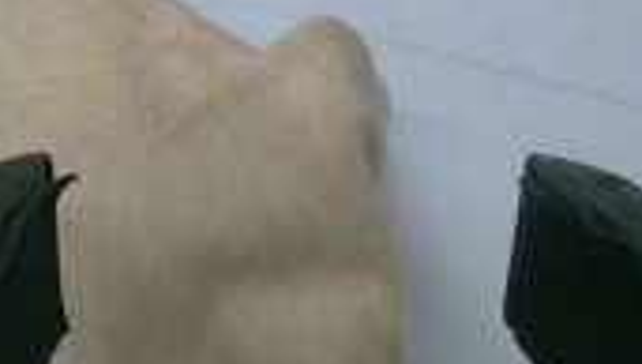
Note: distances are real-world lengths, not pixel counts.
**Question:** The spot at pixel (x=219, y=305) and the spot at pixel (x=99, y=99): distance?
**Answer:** 6 cm

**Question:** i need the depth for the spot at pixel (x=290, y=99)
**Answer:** 15 cm

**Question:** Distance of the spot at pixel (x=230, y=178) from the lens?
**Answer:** 15 cm

